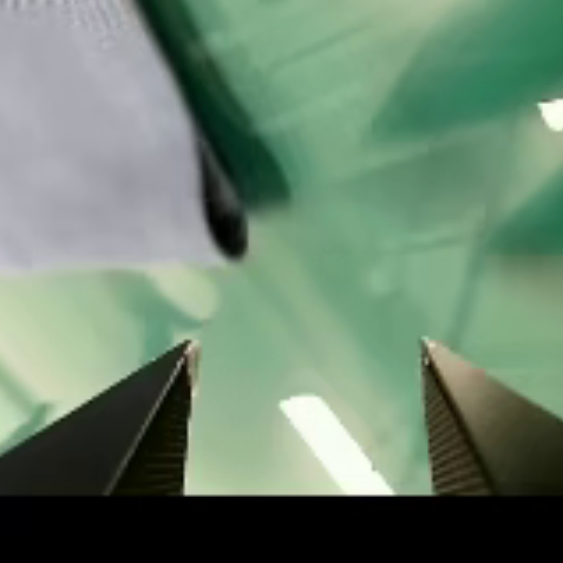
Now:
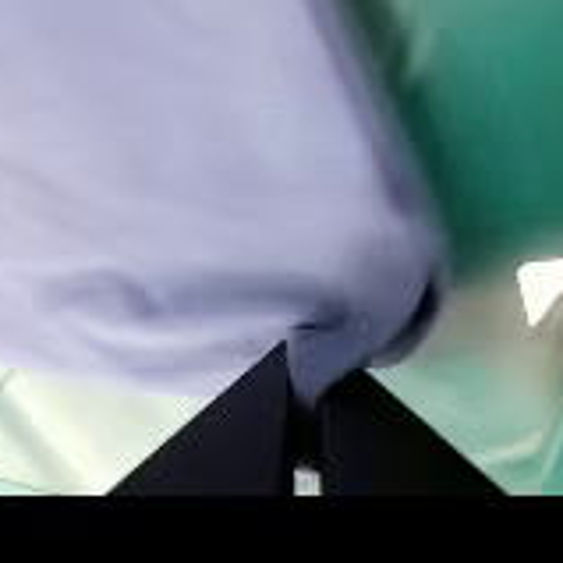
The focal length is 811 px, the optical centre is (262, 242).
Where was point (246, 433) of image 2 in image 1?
on the gripper
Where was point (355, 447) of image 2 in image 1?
on the gripper
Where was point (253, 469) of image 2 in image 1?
on the gripper
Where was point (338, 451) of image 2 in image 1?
on the gripper
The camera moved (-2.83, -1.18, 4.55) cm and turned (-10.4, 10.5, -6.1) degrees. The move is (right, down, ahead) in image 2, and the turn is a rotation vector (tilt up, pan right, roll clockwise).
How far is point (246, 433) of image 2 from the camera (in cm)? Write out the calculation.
Same point in image 1: it moves with the camera, so can't triangulate
Depth: about 12.1 cm
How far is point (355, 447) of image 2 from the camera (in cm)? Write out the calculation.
Same point in image 1: it moves with the camera, so can't triangulate
Depth: about 11.6 cm
